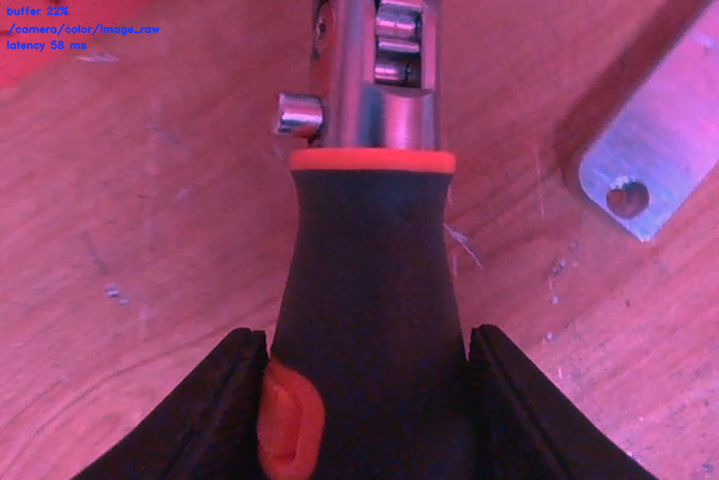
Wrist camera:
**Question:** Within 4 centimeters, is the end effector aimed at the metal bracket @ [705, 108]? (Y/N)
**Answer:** N

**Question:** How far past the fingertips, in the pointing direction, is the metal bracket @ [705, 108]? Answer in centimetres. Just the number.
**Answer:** 2.8

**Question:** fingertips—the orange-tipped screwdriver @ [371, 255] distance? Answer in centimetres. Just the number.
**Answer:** 3.0

